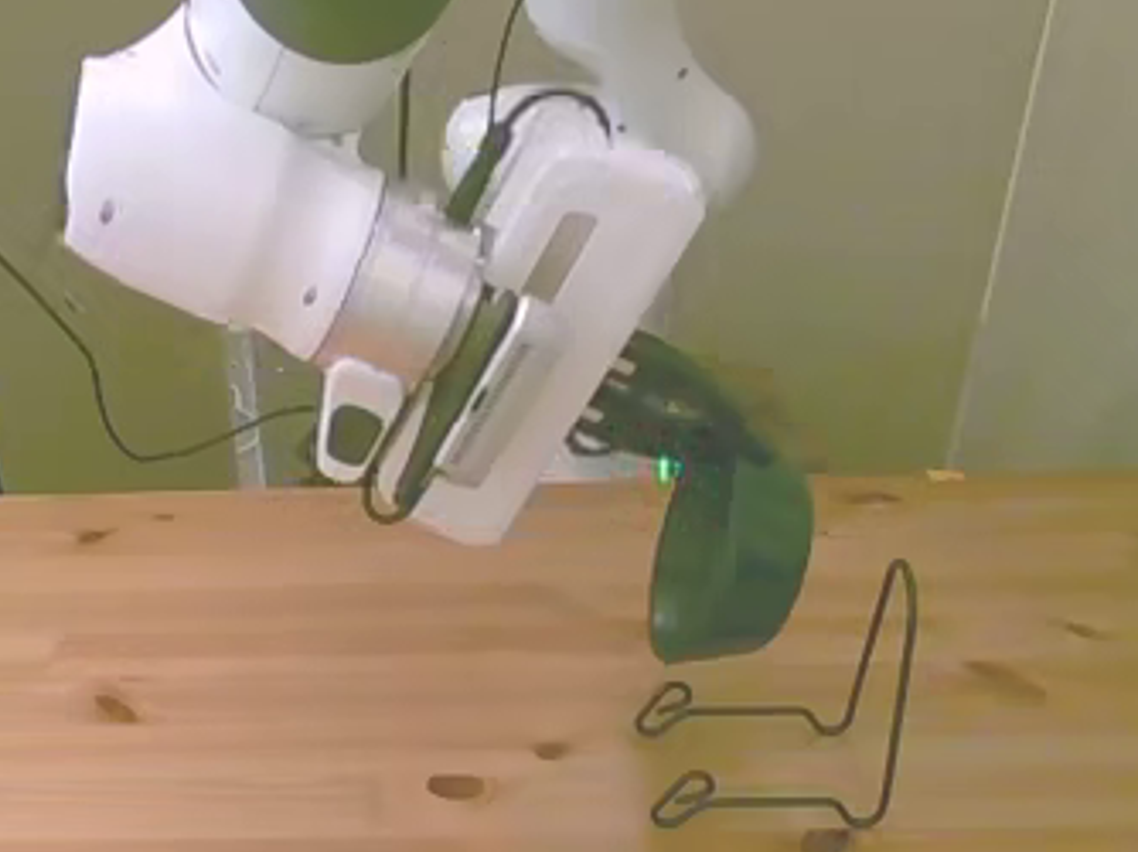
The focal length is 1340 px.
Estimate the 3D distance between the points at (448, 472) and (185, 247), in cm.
16.7
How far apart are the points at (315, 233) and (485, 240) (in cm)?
7.3
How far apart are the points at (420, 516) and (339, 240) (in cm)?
14.9
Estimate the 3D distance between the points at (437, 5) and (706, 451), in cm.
23.7
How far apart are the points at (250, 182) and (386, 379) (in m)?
0.10
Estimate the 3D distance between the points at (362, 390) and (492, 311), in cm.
6.5
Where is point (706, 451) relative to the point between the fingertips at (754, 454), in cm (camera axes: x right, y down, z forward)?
-2.6, 0.0, -1.4
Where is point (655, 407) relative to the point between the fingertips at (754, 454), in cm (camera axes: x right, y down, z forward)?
-5.3, -1.9, -2.9
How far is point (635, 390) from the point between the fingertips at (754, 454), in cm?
7.7
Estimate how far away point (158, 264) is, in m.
0.54
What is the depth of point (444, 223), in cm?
56.3
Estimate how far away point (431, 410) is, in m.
0.61
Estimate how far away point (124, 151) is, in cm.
52.2
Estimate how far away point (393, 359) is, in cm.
56.6
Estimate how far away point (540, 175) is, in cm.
54.2
